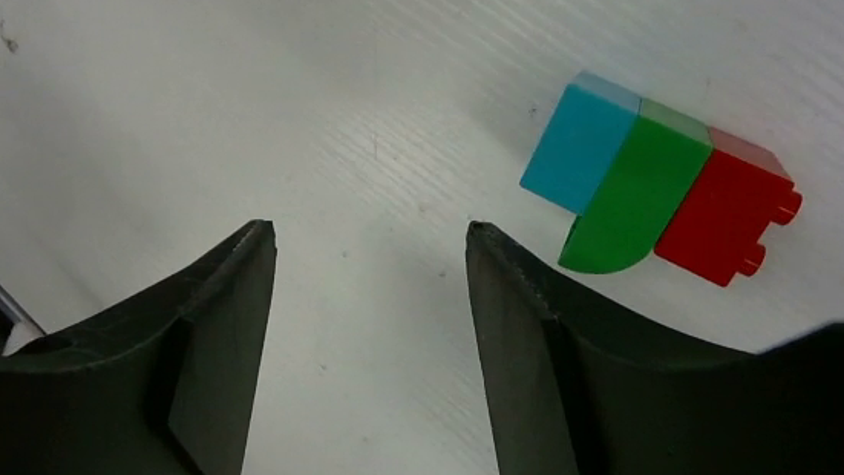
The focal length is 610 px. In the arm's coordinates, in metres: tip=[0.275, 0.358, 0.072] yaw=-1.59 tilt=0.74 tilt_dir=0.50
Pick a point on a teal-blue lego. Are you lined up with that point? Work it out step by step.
Teal-blue lego: pixel (596, 112)
Where the gripper would land, going straight down: (451, 169)
Error right in the picture ≈ 0.047 m
Error up in the picture ≈ 0.028 m
Picture right, in the arm's axes = (cos(yaw), sin(yaw)) = (cos(-1.59), sin(-1.59)) = (-0.019, -1.000)
Picture up, in the arm's axes = (-sin(yaw), cos(yaw)) = (1.000, -0.019)
Move = error right × picture right + error up × picture up = 0.047 × (-0.019, -1.000) + 0.028 × (1.000, -0.019) = (0.027, -0.048) m
Goal = tip + move = (0.275, 0.358) + (0.027, -0.048) = (0.302, 0.310) m
Length of the move = √(0.027² + (-0.048)²) = 0.055 m
Lined up (within 0.02 m)? 0.055 ≥ 0.02, so no
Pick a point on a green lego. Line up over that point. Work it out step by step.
Green lego: pixel (665, 152)
Where the gripper would land, going straight down: (451, 169)
Error right in the picture ≈ 0.065 m
Error up in the picture ≈ 0.019 m
Picture right, in the arm's axes = (cos(yaw), sin(yaw)) = (cos(-1.59), sin(-1.59)) = (-0.019, -1.000)
Picture up, in the arm's axes = (-sin(yaw), cos(yaw)) = (1.000, -0.019)
Move = error right × picture right + error up × picture up = 0.065 × (-0.019, -1.000) + 0.019 × (1.000, -0.019) = (0.018, -0.065) m
Goal = tip + move = (0.275, 0.358) + (0.018, -0.065) = (0.293, 0.293) m
Length of the move = √(0.018² + (-0.065)²) = 0.067 m
Lined up before the move (within 0.02 m)? 0.067 ≥ 0.02, so no
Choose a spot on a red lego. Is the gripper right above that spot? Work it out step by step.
Red lego: pixel (743, 190)
Where the gripper would land, going straight down: (451, 169)
Error right in the picture ≈ 0.083 m
Error up in the picture ≈ 0.012 m (measured in the arm's xy plane; from this camera angle, the point appears below the landing spot)
Picture right, in the arm's axes = (cos(yaw), sin(yaw)) = (cos(-1.59), sin(-1.59)) = (-0.019, -1.000)
Picture up, in the arm's axes = (-sin(yaw), cos(yaw)) = (1.000, -0.019)
Move = error right × picture right + error up × picture up = 0.083 × (-0.019, -1.000) + 0.012 × (1.000, -0.019) = (0.010, -0.083) m
Goal = tip + move = (0.275, 0.358) + (0.010, -0.083) = (0.285, 0.275) m
Length of the move = √(0.010² + (-0.083)²) = 0.084 m
Lined up (within 0.02 m)? 0.084 ≥ 0.02, so no
